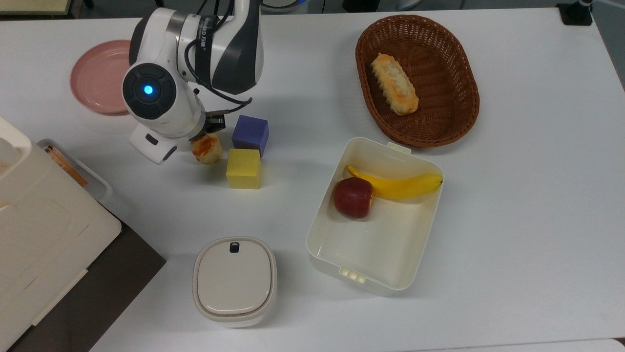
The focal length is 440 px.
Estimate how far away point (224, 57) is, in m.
0.60
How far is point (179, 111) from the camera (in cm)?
58.6
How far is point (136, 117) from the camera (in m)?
0.57
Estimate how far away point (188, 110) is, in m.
0.61
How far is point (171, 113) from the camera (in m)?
0.57
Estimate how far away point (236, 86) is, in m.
0.63
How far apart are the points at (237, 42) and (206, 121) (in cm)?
21.8
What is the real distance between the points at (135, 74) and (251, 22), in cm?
17.4
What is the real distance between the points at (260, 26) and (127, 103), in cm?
21.8
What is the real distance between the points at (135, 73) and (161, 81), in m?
0.04
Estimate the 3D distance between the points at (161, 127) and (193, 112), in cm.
5.9
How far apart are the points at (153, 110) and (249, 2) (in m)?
0.20
